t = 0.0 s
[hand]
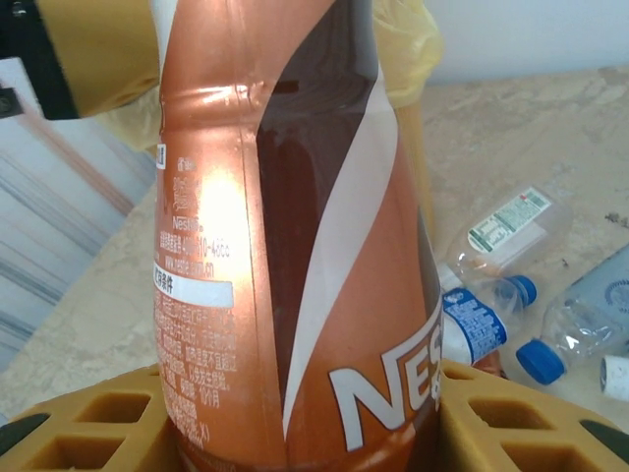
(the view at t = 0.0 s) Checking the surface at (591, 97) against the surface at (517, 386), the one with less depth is the surface at (517, 386).
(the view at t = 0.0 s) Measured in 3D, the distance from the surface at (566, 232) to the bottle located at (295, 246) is 0.419 m.
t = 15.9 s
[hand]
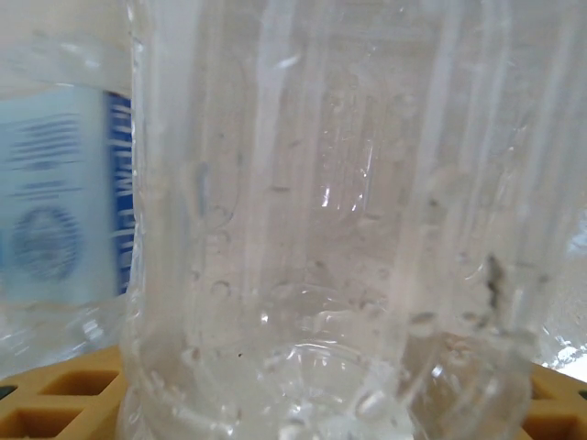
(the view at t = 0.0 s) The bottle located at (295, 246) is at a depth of 0.053 m.
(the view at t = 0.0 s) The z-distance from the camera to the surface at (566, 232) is 0.384 m.
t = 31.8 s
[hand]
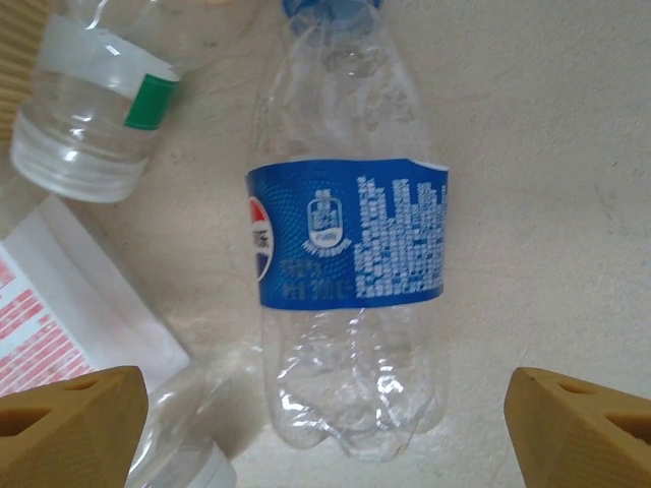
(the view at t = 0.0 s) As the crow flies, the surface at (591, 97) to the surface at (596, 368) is 0.364 m.
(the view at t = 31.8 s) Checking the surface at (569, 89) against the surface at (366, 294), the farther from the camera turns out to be the surface at (569, 89).
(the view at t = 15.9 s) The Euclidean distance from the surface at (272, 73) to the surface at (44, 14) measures 0.138 m.
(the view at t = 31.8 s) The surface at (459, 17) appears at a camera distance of 0.138 m.
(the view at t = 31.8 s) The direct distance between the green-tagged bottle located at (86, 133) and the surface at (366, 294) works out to 0.104 m.
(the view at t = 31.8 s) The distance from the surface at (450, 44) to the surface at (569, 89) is 0.044 m.
